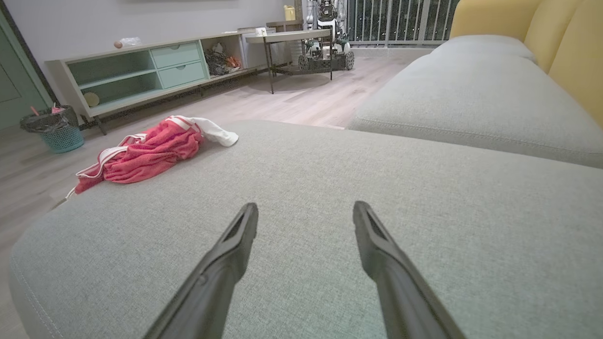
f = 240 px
Operator: From the camera's viewpoint, is the spot at (261, 44) closer in than the garment located at (146, 150)? Reply YES or NO.
Robot: NO
Operator: Identify the one closer to the camera: the spot at (408, 30) or the spot at (177, 105).
Robot: spot at (177, 105)
Operator: Estimate the true distance between the spot at (144, 260) and the spot at (61, 245). (Unit: feet) Leave out the unit.
Robot: 0.4
